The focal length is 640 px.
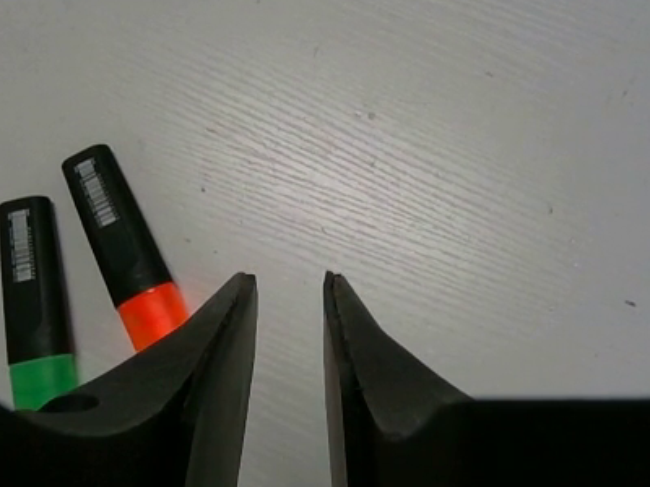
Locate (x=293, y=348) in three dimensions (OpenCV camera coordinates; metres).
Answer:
(-0.014, 0.046, 0.280)

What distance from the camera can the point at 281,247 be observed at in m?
0.286

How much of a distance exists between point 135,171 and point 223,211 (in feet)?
0.152

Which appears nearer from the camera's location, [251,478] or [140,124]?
[251,478]

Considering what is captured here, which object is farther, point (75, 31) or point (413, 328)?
point (75, 31)

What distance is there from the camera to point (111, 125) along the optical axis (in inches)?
11.74

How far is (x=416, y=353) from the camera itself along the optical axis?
0.277 m

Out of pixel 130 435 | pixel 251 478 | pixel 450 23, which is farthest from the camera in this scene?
pixel 450 23

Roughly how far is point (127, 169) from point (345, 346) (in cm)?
22.1

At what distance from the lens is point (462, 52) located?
29.5 centimetres

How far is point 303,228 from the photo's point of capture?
0.942 ft

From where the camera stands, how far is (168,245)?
0.947 ft

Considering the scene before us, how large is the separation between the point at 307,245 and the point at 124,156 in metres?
0.097

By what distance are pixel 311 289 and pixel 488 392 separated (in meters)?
0.087

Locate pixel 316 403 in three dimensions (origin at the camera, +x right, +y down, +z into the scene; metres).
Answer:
(-0.004, 0.069, 0.276)

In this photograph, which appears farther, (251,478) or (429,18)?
(429,18)

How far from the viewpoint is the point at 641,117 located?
0.287 m

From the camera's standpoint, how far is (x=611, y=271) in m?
0.278

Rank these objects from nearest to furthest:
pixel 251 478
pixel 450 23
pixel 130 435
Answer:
1. pixel 130 435
2. pixel 251 478
3. pixel 450 23

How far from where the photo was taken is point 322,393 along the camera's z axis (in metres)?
0.277

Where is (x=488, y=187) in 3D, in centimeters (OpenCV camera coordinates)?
(7.3, -2.5, 28.6)

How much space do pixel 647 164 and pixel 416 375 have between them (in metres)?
0.240
